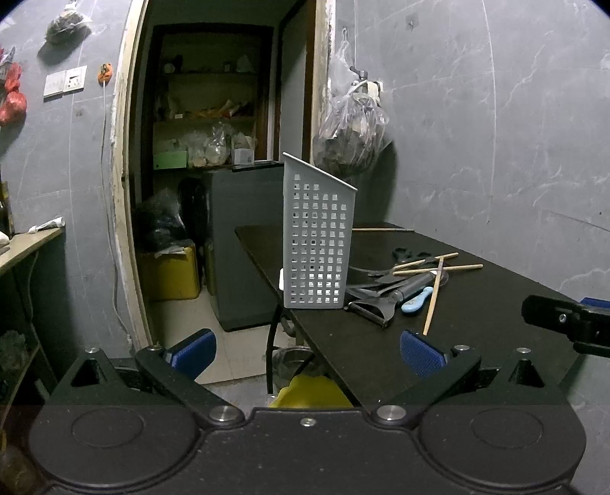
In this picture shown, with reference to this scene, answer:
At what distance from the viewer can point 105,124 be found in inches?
26.73

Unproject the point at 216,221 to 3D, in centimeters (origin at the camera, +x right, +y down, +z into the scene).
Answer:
(-44.5, -20.4, 131.6)

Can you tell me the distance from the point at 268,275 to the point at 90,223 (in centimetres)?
77.2

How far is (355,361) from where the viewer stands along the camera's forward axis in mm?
249

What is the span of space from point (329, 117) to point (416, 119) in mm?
255

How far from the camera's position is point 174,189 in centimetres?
186.9

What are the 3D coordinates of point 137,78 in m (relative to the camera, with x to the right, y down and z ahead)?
(-0.634, -0.686, 0.744)

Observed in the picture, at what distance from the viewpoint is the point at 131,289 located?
2.972 ft

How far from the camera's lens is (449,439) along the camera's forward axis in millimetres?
45

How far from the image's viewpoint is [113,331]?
2.963 feet

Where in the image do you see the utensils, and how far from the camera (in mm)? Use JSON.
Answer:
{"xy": [405, 288], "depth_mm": 367}

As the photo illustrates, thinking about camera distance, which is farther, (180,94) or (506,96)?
(180,94)

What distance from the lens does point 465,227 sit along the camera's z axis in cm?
62.2

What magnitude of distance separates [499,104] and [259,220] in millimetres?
1170

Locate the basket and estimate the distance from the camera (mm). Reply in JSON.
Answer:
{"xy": [318, 243], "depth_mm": 314}

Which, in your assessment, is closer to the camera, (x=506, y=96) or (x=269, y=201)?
(x=506, y=96)

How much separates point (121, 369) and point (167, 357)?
2.1 centimetres

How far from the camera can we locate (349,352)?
0.262 metres

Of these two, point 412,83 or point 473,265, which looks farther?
point 412,83
